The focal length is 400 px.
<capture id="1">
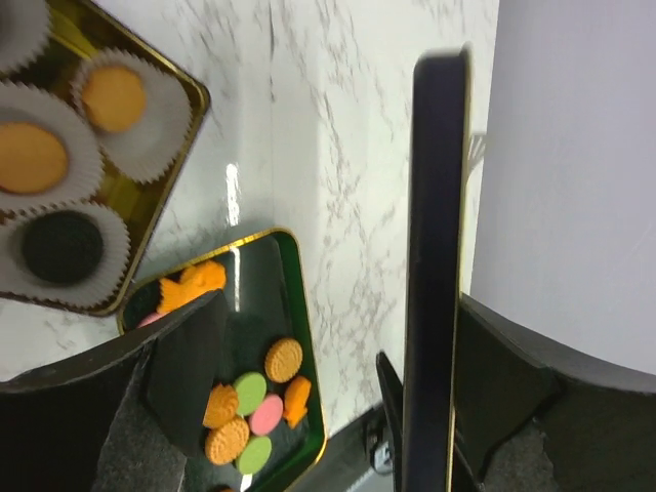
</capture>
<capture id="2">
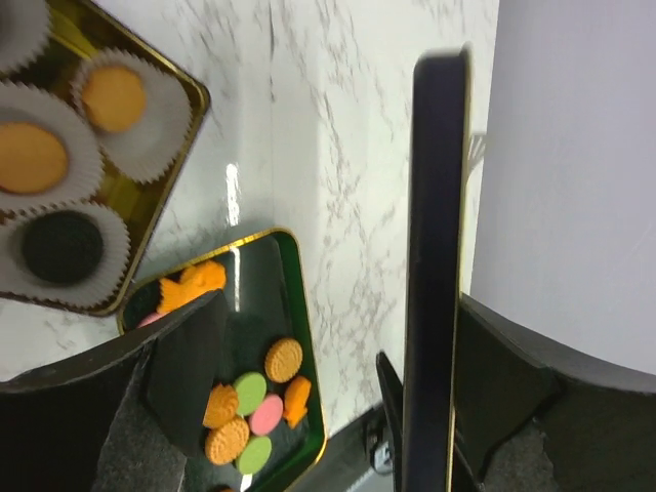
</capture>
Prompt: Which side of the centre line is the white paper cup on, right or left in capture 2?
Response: Left

